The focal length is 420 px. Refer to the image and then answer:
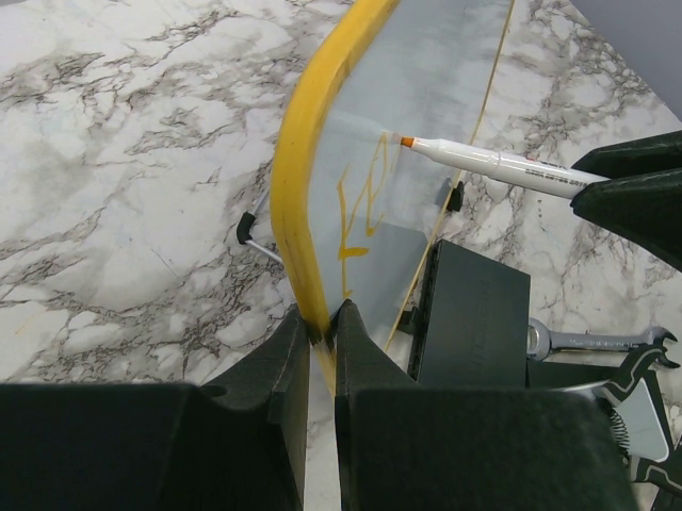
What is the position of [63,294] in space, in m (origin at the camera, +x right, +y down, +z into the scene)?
(-0.193, 0.023, 0.284)

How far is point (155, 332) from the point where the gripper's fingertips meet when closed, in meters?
0.197

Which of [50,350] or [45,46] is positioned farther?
[45,46]

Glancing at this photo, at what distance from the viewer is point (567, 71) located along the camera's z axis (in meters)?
0.585

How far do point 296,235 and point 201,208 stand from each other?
11.03 inches

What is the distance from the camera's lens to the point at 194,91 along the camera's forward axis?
1.222 feet

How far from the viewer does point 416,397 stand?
0.034 m

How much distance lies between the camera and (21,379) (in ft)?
0.857

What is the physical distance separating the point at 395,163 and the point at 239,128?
0.889 feet

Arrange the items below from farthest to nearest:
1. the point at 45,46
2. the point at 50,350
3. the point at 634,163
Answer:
1. the point at 45,46
2. the point at 50,350
3. the point at 634,163

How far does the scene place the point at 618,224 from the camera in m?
0.142

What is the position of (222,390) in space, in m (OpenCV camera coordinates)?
(-0.021, 0.023, 0.073)

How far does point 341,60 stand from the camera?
7.4cm

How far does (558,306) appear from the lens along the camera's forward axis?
43.1 centimetres

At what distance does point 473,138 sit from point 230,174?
10.83 inches

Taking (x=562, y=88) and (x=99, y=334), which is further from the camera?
(x=562, y=88)

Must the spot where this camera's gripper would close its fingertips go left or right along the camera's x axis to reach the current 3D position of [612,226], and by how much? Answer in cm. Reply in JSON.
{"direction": "right", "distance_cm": 9.9}

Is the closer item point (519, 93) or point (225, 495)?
point (225, 495)

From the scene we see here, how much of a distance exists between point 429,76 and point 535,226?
1.193 feet

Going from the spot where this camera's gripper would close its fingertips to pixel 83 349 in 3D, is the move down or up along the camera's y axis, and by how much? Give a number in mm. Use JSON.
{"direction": "down", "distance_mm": 41}

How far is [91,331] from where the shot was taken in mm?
282

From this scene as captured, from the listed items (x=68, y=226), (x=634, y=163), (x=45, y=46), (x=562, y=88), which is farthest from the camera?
(x=562, y=88)

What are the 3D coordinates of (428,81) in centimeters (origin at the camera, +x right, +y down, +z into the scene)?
(3.0, -6.3, 14.6)

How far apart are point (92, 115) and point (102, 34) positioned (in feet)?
0.281

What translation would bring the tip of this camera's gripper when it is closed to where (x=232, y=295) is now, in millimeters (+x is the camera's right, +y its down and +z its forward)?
(-80, 8, 174)

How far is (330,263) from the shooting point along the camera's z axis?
11.3 cm

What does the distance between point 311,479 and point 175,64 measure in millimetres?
368
